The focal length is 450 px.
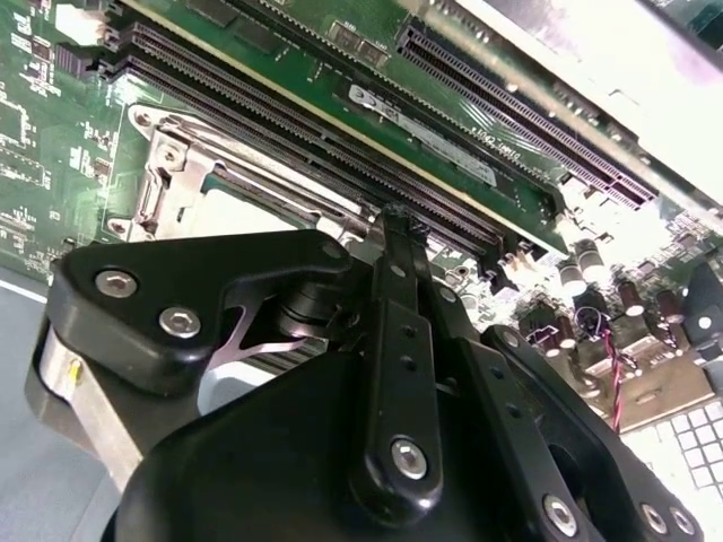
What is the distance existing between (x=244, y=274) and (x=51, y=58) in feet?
0.351

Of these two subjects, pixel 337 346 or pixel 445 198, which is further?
pixel 445 198

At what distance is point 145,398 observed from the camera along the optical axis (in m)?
0.069

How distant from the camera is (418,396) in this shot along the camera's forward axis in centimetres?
7.5

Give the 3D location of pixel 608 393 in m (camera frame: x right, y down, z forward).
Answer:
(0.105, 0.053, 0.188)

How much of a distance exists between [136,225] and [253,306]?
0.333ft

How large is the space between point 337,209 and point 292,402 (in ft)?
0.320

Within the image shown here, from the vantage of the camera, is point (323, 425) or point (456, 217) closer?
point (323, 425)

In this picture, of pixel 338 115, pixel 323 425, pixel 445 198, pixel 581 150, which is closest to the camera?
pixel 323 425

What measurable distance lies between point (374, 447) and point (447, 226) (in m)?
0.107

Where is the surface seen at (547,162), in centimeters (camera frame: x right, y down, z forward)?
(5.9, -3.3, 13.9)

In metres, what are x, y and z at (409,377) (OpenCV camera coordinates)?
(0.009, 0.019, 0.078)

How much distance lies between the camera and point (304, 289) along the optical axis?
0.106 metres

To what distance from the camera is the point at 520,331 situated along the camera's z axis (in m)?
0.188

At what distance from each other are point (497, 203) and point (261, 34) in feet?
0.241

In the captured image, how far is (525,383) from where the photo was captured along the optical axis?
10.5 cm

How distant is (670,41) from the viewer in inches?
2.06

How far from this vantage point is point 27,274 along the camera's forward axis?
212 mm

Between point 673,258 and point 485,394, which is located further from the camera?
point 673,258

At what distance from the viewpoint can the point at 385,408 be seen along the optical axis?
0.069 m

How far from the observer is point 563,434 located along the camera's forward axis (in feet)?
0.310

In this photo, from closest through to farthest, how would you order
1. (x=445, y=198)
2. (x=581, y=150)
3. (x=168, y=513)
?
(x=168, y=513)
(x=581, y=150)
(x=445, y=198)

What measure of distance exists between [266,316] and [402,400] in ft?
0.159
